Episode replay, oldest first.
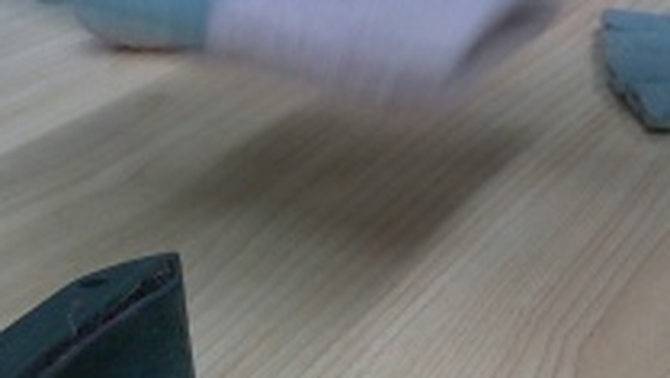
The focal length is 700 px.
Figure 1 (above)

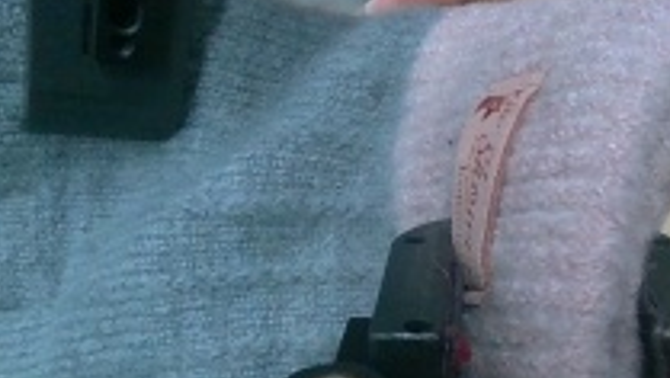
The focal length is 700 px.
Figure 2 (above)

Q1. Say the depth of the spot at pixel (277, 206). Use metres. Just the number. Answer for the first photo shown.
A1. 0.231

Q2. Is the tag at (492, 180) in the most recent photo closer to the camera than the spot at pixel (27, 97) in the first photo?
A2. Yes

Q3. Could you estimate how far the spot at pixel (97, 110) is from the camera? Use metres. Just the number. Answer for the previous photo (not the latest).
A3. 0.312

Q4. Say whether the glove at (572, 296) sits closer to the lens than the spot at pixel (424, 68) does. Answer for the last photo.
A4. Yes

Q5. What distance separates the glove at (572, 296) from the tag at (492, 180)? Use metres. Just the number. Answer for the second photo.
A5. 0.021

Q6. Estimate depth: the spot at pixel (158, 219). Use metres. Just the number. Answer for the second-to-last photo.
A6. 0.236

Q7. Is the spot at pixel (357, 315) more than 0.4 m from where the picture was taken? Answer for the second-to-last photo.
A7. No

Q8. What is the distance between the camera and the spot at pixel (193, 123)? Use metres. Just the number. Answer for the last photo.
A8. 0.125

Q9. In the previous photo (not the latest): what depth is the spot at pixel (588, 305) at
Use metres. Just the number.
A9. 0.169

